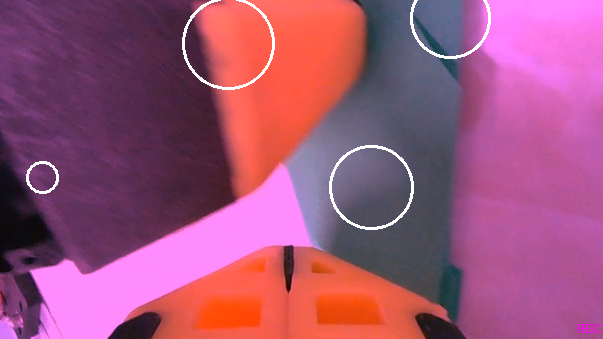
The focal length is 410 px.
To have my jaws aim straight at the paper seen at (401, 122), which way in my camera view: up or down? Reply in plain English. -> To point straight at the paper seen at (401, 122), the robot's hand shifts in its camera picture up.
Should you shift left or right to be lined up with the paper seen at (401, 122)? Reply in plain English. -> To line up with the paper seen at (401, 122), the gripper must shift right.
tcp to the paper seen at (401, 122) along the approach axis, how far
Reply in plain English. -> For the fingertips to be even with the paper seen at (401, 122), the arm must advance 9 millimeters.
